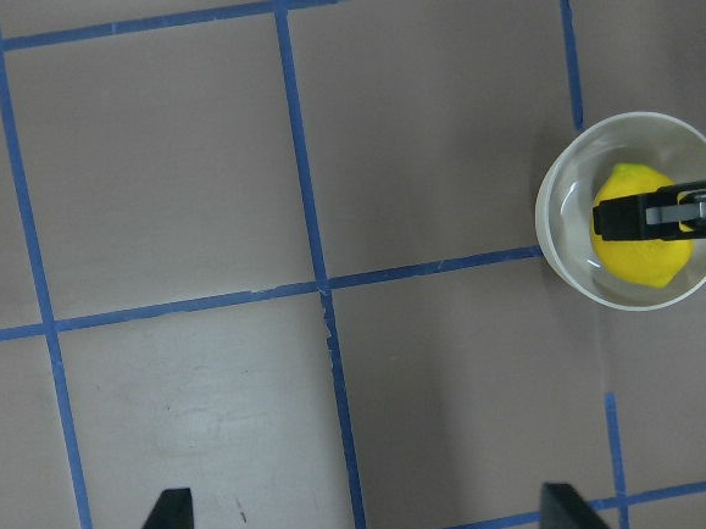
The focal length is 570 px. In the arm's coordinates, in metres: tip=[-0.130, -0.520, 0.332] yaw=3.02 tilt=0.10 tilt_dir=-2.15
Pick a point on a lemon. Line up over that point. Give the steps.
Lemon: at (650, 262)
Spot straight below the gripper: (320, 350)
Gap right in the picture ≈ 0.248 m
Gap up in the picture ≈ 0.070 m
Picture right, in the arm's axes = (cos(yaw), sin(yaw)) = (cos(3.02), sin(3.02)) = (-0.993, 0.121)
Picture up, in the arm's axes = (-sin(yaw), cos(yaw)) = (-0.121, -0.993)
Move = gap right * picture right + gap up * picture up = 0.248 * (-0.993, 0.121) + 0.070 * (-0.121, -0.993) = (-0.255, -0.040) m
New position = tip + move = (-0.130, -0.520) + (-0.255, -0.040) = (-0.385, -0.560) m
Distance to move = sqrt((-0.255)^2 + (-0.040)^2) = 0.258 m
Already lined up (within 0.02 m)? 0.258 >= 0.02, so no
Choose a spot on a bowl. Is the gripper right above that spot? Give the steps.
Bowl: at (659, 140)
Spot straight below the gripper: (320, 350)
Gap right in the picture ≈ 0.268 m
Gap up in the picture ≈ 0.166 m
Picture right, in the arm's axes = (cos(yaw), sin(yaw)) = (cos(3.02), sin(3.02)) = (-0.993, 0.121)
Picture up, in the arm's axes = (-sin(yaw), cos(yaw)) = (-0.121, -0.993)
Move = gap right * picture right + gap up * picture up = 0.268 * (-0.993, 0.121) + 0.166 * (-0.121, -0.993) = (-0.286, -0.132) m
New position = tip + move = (-0.130, -0.520) + (-0.286, -0.132) = (-0.416, -0.652) m
Distance to move = sqrt((-0.286)^2 + (-0.132)^2) = 0.315 m
Lined up (within 0.02 m)? 0.315 >= 0.02, so no
